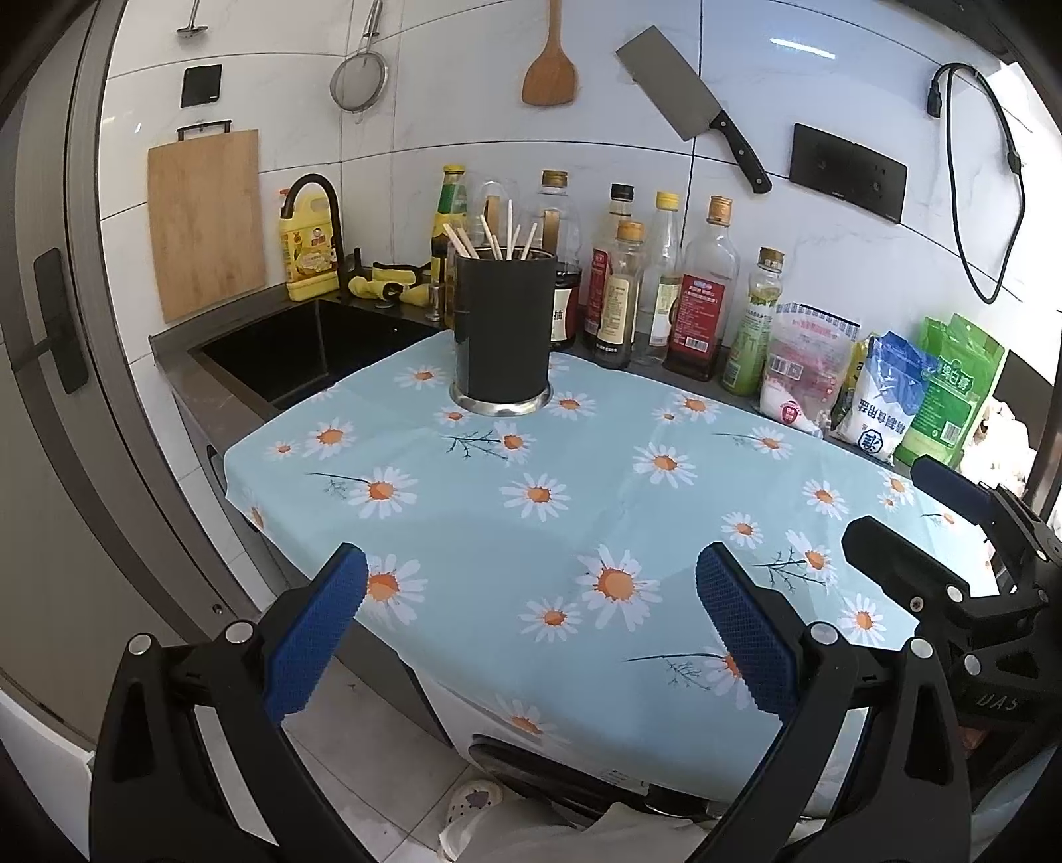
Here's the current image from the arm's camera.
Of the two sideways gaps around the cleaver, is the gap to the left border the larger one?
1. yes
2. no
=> 1. yes
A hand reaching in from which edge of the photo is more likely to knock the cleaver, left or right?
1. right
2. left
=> 1. right
